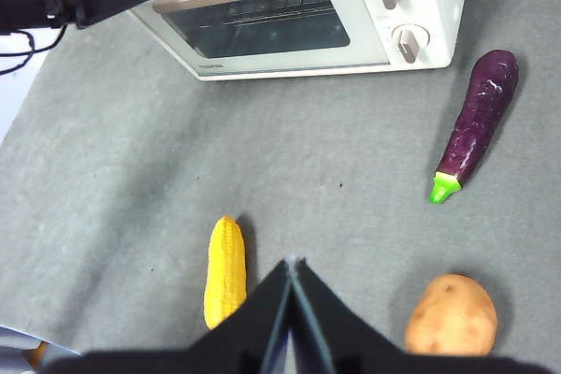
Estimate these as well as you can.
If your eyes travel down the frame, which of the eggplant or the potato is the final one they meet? the potato
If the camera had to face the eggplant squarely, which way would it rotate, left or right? right
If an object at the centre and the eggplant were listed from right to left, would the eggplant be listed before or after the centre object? before
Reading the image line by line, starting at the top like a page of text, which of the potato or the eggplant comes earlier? the eggplant
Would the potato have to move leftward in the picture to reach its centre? yes
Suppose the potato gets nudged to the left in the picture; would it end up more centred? yes
